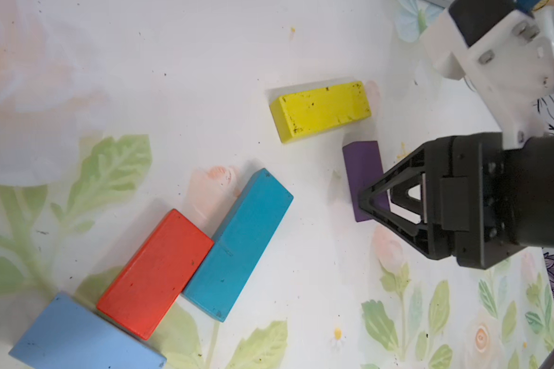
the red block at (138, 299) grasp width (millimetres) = 30
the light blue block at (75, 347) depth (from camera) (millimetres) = 146
